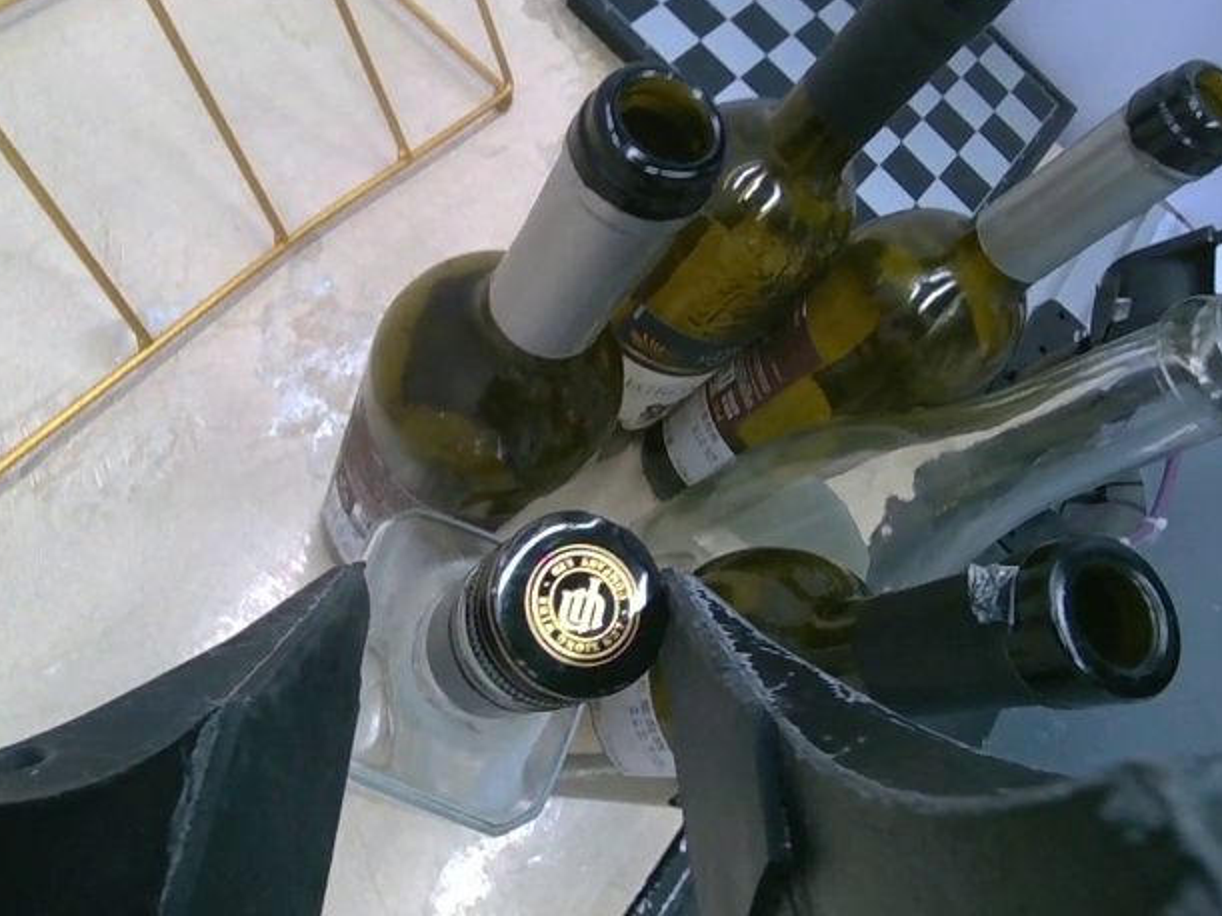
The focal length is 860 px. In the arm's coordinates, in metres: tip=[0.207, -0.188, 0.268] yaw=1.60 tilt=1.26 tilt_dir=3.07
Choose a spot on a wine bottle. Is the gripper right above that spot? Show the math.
Wine bottle: at (489, 397)
Where the gripper would land: (511, 584)
Error right in the picture ≈ 0.007 m (as if seen from straight overhead; perspective puts the point's pixel left of the landing spot)
Error up in the picture ≈ 0.061 m
Picture right, in the arm's axes = (cos(yaw), sin(yaw)) = (cos(1.60), sin(1.60)) = (-0.029, 1.000)
Picture up, in the arm's axes = (-sin(yaw), cos(yaw)) = (-1.000, -0.029)
Move = error right · picture right + error up · picture up = 0.007 · (-0.029, 1.000) + 0.061 · (-1.000, -0.029) = (-0.061, 0.005) m
New position = tip + move = (0.207, -0.188) + (-0.061, 0.005) = (0.146, -0.183) m
Length of the move = √((-0.061)² + 0.005²) = 0.061 m
Lined up (within 0.02 m)? 0.061 ≥ 0.02, so no
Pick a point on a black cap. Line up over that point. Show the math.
Black cap: at (547, 631)
Where the gripper would land: (511, 584)
Error right in the picture ≈ -0.001 m
Error up in the picture ≈ -0.012 m
Picture right, in the arm's axes = (cos(yaw), sin(yaw)) = (cos(1.60), sin(1.60)) = (-0.029, 1.000)
Picture up, in the arm's axes = (-sin(yaw), cos(yaw)) = (-1.000, -0.029)
Move = error right · picture right + error up · picture up = -0.001 · (-0.029, 1.000) + (-0.012) · (-1.000, -0.029) = (0.012, -0.001) m
New position = tip + move = (0.207, -0.188) + (0.012, -0.001) = (0.219, -0.189) m
Length of the move = √(0.012² + (-0.001)²) = 0.012 m
Lined up already (within 0.02 m)? 0.012 < 0.02, so yes
